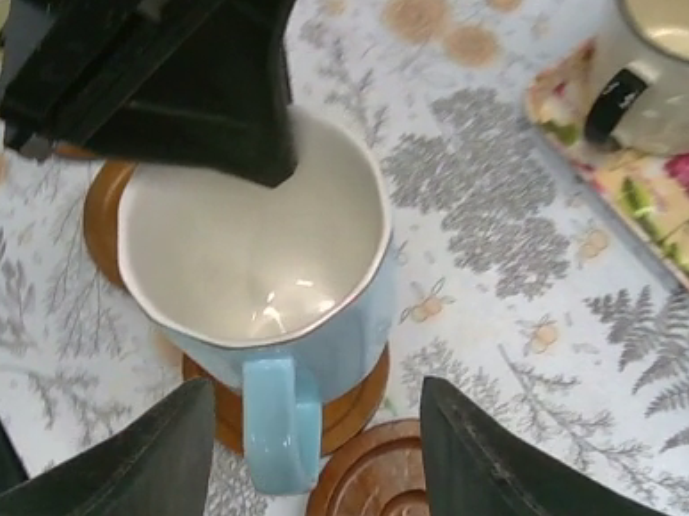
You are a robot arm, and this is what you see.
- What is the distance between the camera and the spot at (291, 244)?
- 0.256 m
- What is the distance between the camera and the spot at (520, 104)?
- 0.414 m
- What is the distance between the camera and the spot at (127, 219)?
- 0.210 m
